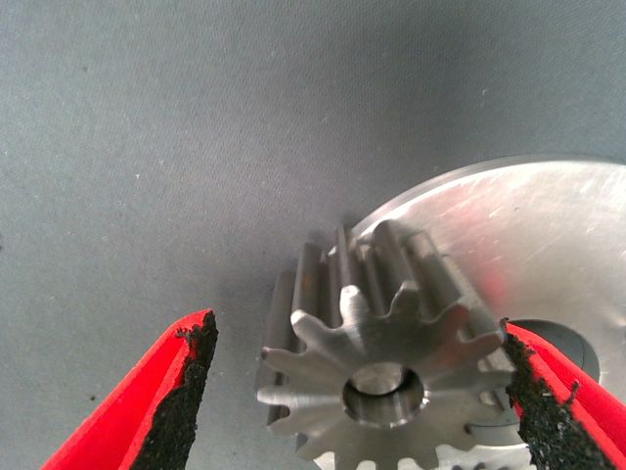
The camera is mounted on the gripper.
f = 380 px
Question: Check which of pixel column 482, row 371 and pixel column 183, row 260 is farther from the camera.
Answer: pixel column 183, row 260

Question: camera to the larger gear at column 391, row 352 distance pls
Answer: 7.1 centimetres

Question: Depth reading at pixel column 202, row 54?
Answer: 8.5 centimetres

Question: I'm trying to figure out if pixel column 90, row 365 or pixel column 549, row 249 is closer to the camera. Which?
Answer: pixel column 549, row 249

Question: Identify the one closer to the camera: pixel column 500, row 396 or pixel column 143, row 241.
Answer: pixel column 500, row 396

